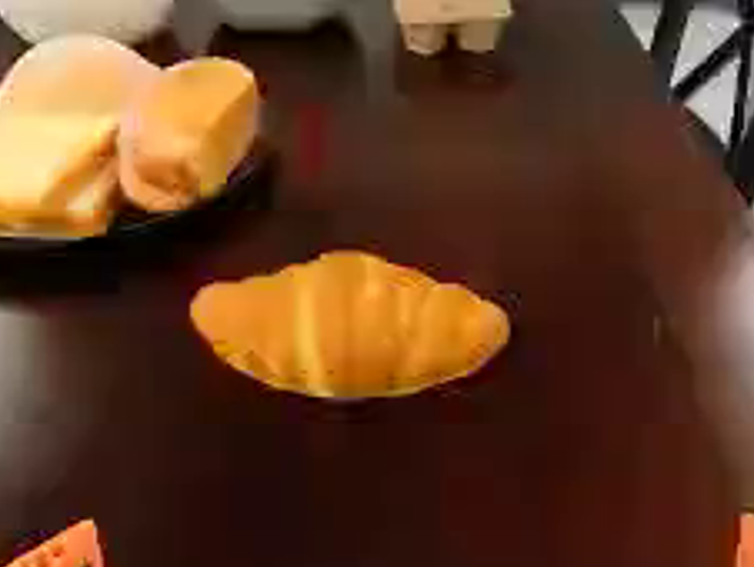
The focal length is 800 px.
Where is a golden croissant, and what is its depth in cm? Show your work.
Pixel: (345, 325)
Endpoints: (195, 325), (508, 325)
Size in pixels = 508 - 195 = 313 px
Real size ≈ 14.1 cm
Distance = focal length × real size / size in pixels = 800 × 14.1 / 313 = 36.0 cm
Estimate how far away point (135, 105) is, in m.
0.461
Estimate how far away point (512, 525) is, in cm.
29.9
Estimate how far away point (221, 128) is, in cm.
47.2
